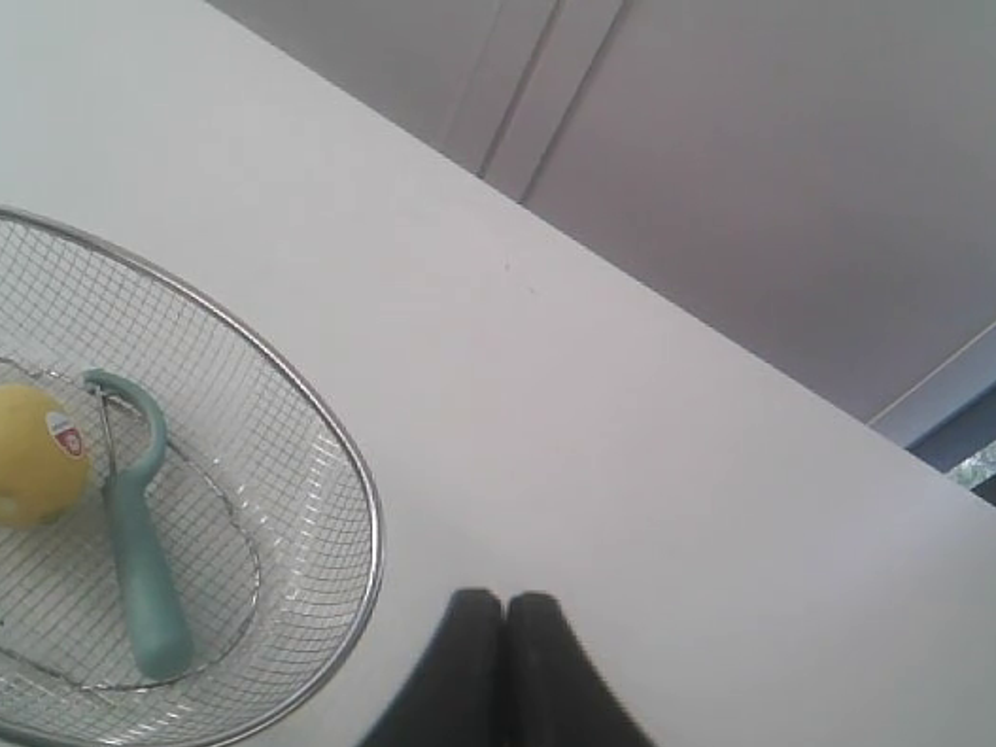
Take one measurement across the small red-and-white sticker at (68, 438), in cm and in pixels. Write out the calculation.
Real size ≈ 2.3 cm
Opposite edges: (49, 412), (81, 454)
Apparent size = sqrt((81 - 49)^2 + (454 - 412)^2) = 53 px
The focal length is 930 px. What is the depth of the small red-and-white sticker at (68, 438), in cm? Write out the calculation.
Distance from the camera = focal length * real size / apparent size = 930 * 2.3 / 53 = 40.4 cm
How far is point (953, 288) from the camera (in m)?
1.077
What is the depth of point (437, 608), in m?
0.499
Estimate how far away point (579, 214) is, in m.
1.211
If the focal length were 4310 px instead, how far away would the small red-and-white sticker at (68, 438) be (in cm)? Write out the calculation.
Distance from the camera = focal length * real size / apparent size = 4310 * 2.3 / 53 = 187.0 cm
